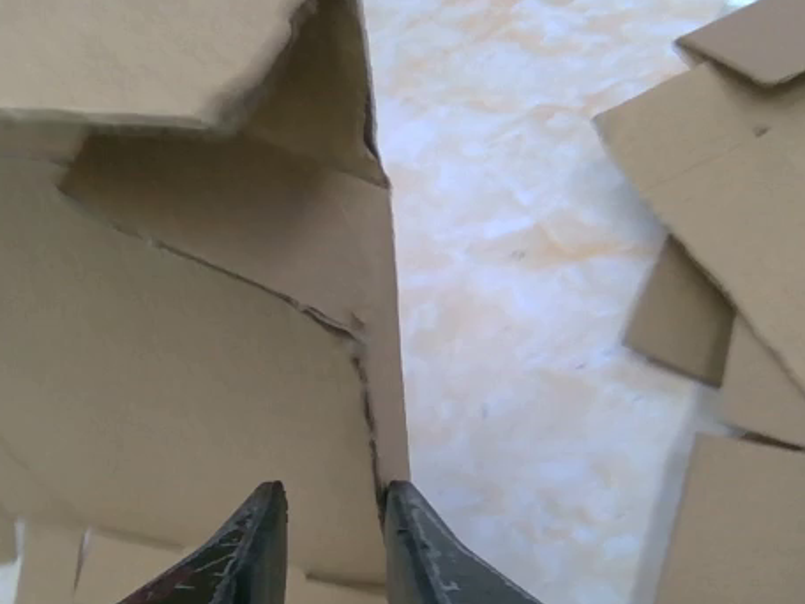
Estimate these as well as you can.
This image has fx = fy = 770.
Input: Say whether the plain brown corrugated paper box at pixel (6,299) is left of the gripper. (Y/N)
Output: Y
Input: Along the approach direction, how far is the plain brown corrugated paper box at pixel (6,299) past the fingertips?
Output: about 51 mm
